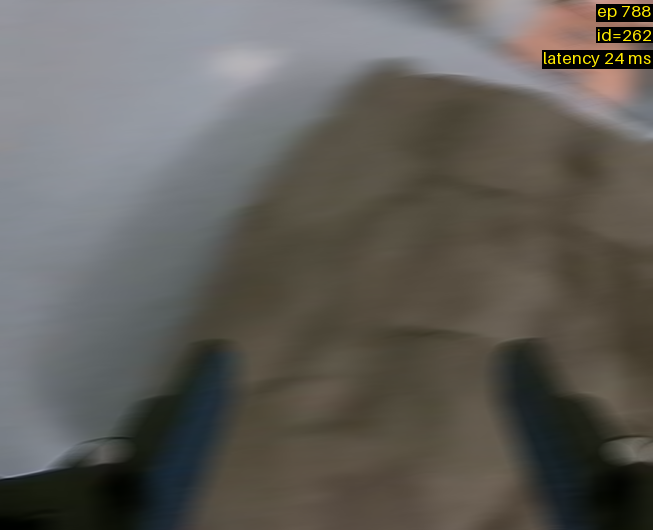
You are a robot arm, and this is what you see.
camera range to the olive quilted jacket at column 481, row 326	20.2 cm.
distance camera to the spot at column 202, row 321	18.5 cm.
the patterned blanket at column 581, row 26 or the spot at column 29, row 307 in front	The spot at column 29, row 307.
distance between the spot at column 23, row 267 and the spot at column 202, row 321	16.0 cm.
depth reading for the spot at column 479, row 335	19.9 cm.
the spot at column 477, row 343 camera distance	19.7 cm.
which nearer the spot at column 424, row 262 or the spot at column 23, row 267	The spot at column 424, row 262.
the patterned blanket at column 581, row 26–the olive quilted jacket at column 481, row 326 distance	58.0 cm.
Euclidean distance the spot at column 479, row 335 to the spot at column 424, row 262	3.9 cm.
